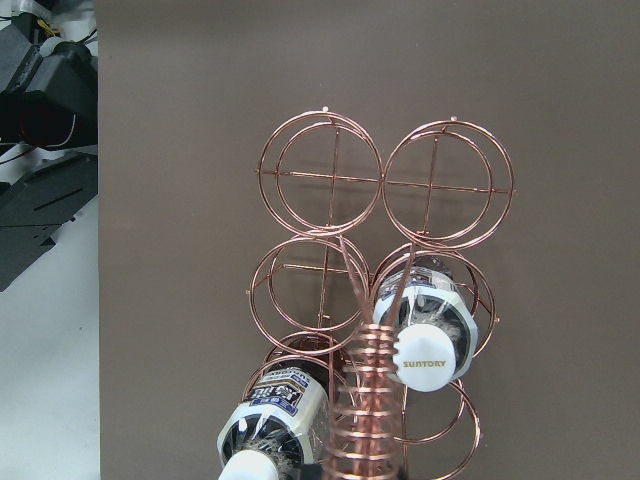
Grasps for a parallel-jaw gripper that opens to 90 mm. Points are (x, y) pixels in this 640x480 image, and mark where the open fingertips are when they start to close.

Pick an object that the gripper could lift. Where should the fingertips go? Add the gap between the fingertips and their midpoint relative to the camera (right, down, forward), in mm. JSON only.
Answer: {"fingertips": [[333, 219], [352, 268]], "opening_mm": 50, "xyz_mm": [21, 1, 438]}

